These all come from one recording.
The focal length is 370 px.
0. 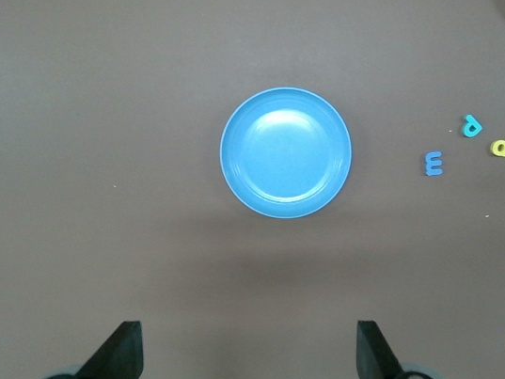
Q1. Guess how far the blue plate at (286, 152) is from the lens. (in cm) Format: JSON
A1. {"value_cm": 56.4}

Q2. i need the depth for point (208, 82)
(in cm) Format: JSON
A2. {"value_cm": 56.5}

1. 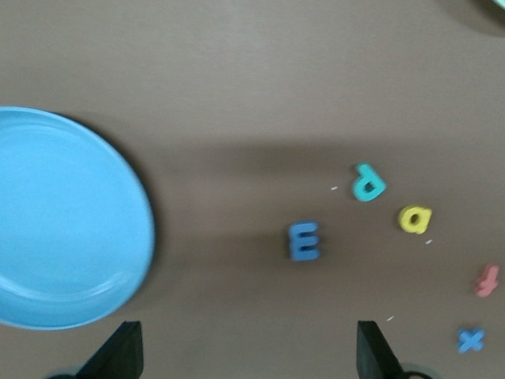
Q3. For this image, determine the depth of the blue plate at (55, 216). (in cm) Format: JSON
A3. {"value_cm": 33.1}

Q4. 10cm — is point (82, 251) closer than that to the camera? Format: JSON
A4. {"value": false}

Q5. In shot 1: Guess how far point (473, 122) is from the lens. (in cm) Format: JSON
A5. {"value_cm": 30.8}

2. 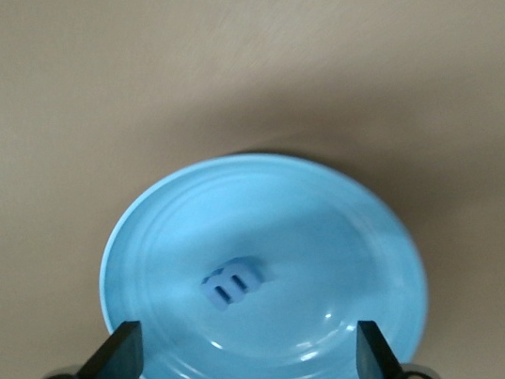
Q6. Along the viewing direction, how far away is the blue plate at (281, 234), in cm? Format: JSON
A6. {"value_cm": 22.4}

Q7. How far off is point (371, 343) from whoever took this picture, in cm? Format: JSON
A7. {"value_cm": 12.6}

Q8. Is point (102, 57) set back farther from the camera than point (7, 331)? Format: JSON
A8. {"value": false}

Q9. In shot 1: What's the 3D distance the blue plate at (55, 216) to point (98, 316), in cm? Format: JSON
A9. {"value_cm": 9.7}

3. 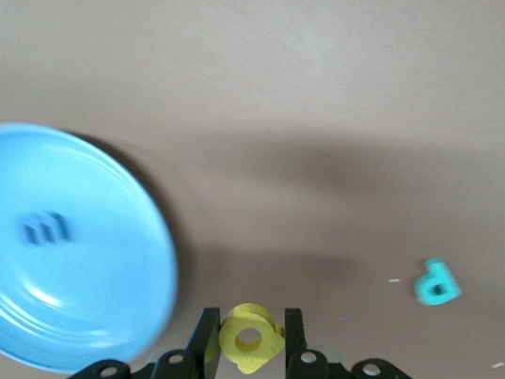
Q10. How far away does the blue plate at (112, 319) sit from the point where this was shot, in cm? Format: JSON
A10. {"value_cm": 30.1}

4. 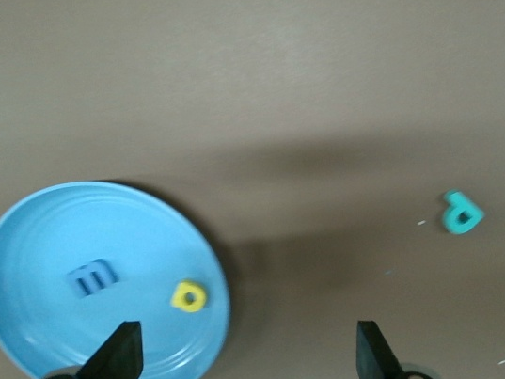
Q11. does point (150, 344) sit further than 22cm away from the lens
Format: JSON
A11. {"value": true}

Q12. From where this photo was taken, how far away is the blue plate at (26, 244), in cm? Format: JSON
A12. {"value_cm": 30.1}

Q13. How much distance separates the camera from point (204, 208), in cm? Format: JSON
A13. {"value_cm": 29.4}

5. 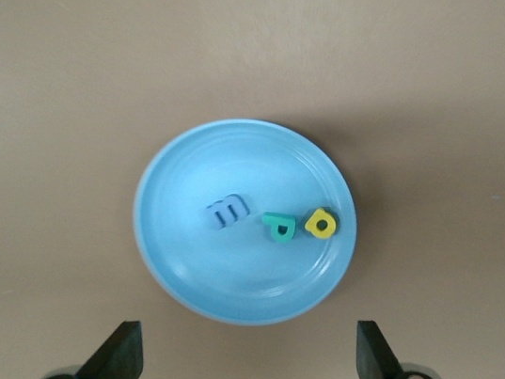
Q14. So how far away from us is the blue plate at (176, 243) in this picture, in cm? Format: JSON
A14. {"value_cm": 35.3}

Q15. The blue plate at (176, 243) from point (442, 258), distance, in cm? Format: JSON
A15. {"value_cm": 25.5}

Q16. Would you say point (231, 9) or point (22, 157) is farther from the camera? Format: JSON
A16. {"value": "point (22, 157)"}

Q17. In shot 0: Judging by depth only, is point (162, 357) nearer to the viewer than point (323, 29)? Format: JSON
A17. {"value": false}

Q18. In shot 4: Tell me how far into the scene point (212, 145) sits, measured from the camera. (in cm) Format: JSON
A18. {"value_cm": 28.2}

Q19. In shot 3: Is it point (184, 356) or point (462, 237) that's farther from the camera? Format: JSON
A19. {"value": "point (462, 237)"}

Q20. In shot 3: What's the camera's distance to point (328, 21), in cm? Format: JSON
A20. {"value_cm": 22.9}

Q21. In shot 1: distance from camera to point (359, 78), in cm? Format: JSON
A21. {"value_cm": 30.1}

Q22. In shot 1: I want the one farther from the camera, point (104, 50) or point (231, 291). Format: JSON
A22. {"value": "point (231, 291)"}

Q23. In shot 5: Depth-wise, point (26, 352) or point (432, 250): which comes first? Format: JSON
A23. {"value": "point (432, 250)"}

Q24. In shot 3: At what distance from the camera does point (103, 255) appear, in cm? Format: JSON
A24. {"value_cm": 29.0}

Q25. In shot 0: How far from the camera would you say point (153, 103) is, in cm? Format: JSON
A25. {"value_cm": 57.8}

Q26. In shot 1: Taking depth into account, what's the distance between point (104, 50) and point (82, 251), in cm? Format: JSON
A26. {"value_cm": 17.6}

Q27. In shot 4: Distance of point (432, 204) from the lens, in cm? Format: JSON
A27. {"value_cm": 27.6}

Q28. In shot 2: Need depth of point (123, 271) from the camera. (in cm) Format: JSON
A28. {"value_cm": 23.2}

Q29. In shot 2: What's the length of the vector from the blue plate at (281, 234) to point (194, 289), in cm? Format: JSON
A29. {"value_cm": 7.1}

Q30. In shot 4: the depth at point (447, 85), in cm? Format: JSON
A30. {"value_cm": 25.6}

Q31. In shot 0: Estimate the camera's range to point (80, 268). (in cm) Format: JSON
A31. {"value_cm": 63.7}

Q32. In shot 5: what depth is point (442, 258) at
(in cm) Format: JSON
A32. {"value_cm": 33.7}

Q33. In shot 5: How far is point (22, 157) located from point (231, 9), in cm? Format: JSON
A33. {"value_cm": 24.2}

